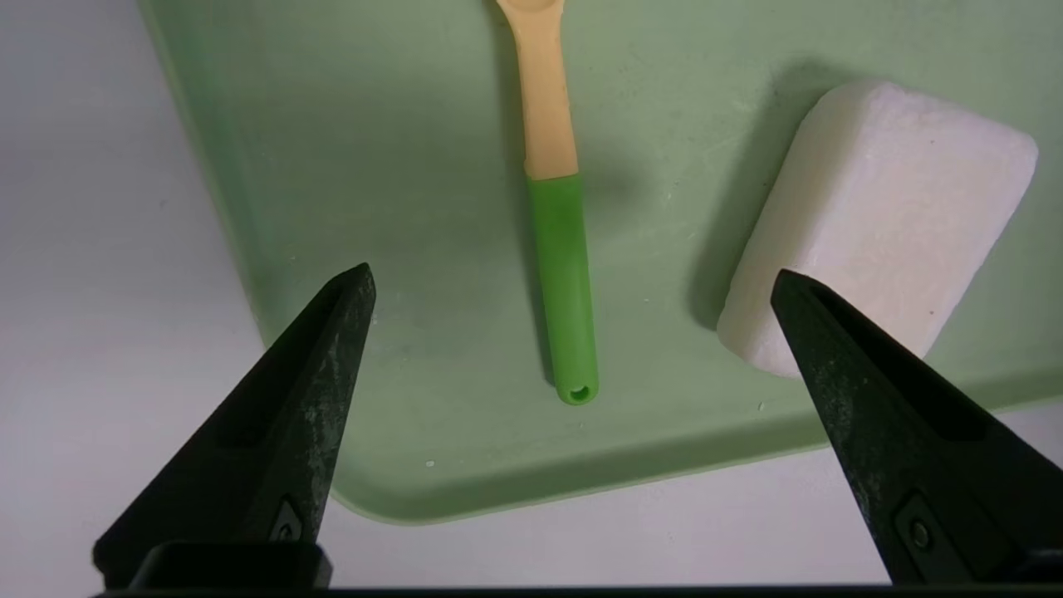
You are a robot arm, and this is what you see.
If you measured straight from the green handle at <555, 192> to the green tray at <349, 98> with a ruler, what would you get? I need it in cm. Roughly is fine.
6cm
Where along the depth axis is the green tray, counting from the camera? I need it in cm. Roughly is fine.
14cm
